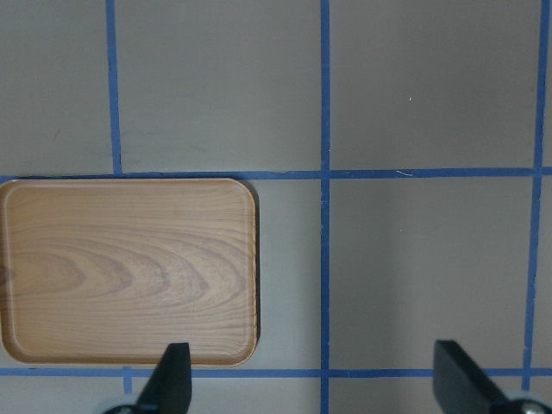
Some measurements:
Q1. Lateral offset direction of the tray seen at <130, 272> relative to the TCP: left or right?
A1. Left

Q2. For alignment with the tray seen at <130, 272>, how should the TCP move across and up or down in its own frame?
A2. 7.6 inches to the left / 2.2 inches down

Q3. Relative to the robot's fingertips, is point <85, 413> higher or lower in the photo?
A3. Lower

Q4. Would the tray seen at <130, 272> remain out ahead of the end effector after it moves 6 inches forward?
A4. Yes

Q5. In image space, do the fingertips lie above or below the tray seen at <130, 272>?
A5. Below

